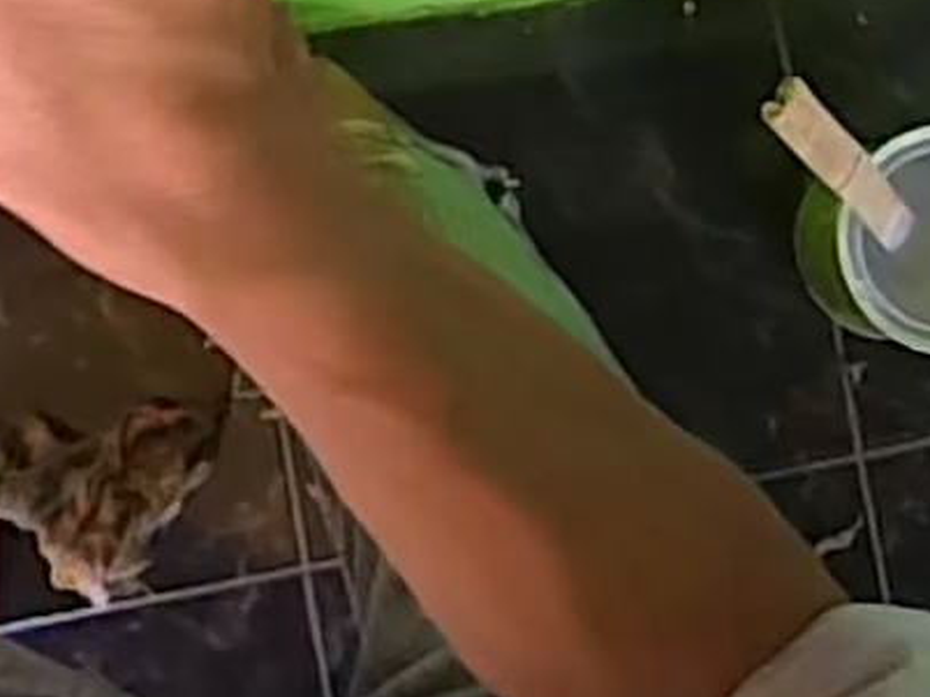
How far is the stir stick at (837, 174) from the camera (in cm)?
67.4
